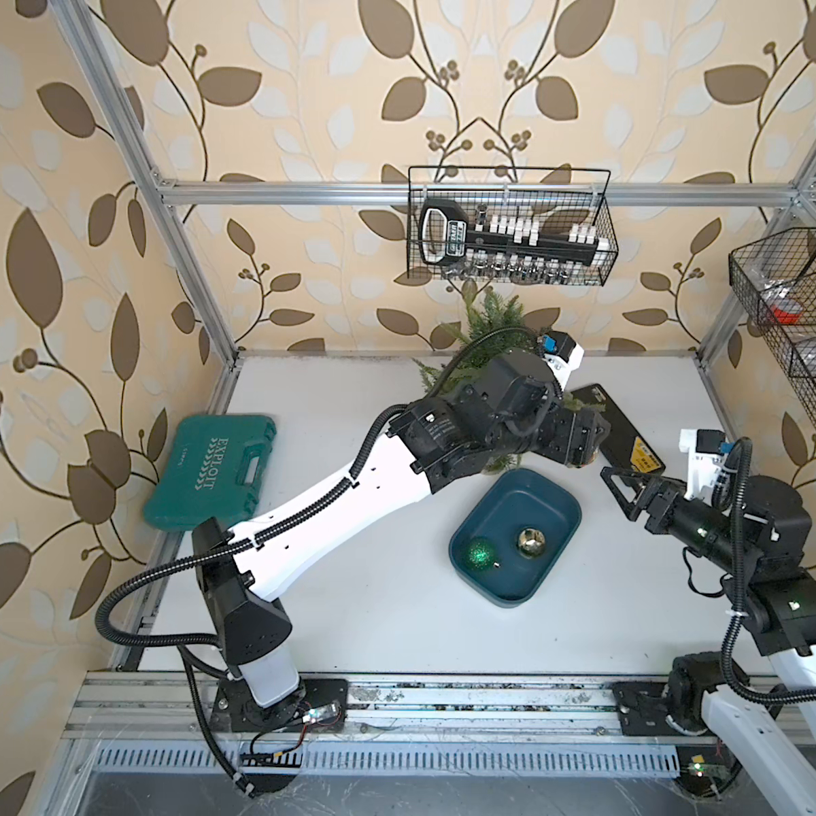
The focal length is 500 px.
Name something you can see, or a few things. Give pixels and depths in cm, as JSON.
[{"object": "green glitter bauble ornament", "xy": [480, 554], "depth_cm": 86.1}, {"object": "black socket tool set", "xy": [451, 234], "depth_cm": 85.9}, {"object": "red item in basket", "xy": [780, 317], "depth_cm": 83.4}]
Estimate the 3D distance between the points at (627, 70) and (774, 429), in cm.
74.7
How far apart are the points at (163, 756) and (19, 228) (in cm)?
75.8
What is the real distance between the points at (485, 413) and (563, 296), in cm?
73.5
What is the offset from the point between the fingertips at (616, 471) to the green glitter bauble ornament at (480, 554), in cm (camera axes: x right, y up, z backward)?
-17.9, -16.3, -15.3
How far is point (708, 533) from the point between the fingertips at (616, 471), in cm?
14.7
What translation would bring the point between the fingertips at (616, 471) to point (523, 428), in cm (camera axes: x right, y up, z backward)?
-15.9, 6.9, 16.4
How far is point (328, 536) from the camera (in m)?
0.44
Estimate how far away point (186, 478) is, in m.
0.97
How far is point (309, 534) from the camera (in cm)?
43.5
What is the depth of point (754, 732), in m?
0.58
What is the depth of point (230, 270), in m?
1.09
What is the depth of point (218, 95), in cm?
83.1
